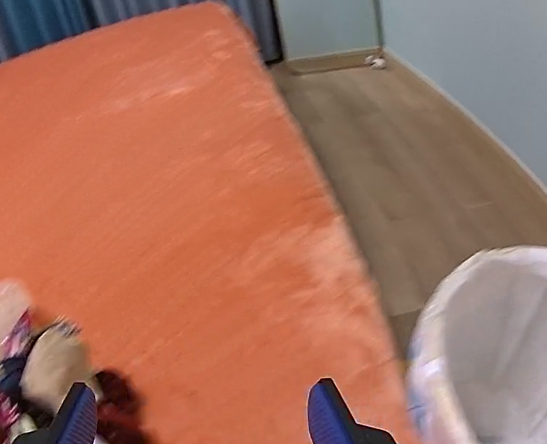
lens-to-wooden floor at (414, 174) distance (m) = 1.336
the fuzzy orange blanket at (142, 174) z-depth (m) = 0.571
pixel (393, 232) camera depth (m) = 1.146
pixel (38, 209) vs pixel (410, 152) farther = pixel (410, 152)
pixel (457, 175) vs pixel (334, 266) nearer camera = pixel (334, 266)
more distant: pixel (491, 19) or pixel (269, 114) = pixel (491, 19)
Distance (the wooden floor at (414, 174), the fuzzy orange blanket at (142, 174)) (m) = 0.982
